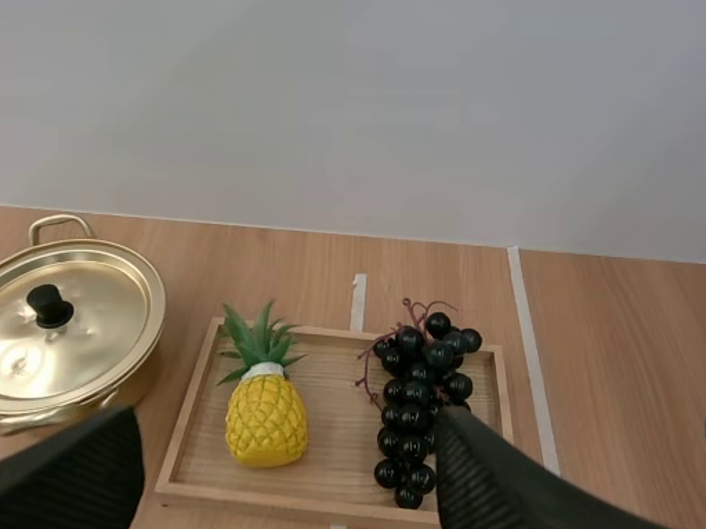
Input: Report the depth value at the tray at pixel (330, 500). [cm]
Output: That's 39.0 cm.
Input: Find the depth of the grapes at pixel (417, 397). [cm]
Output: The depth is 39.6 cm.
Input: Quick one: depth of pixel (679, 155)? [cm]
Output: Roughly 49.9 cm from the viewpoint.
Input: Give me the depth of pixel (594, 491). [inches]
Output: Around 16.1 in.
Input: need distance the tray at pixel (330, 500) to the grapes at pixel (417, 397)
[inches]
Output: It comes to 3.9 in.
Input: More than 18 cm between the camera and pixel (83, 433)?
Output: nope
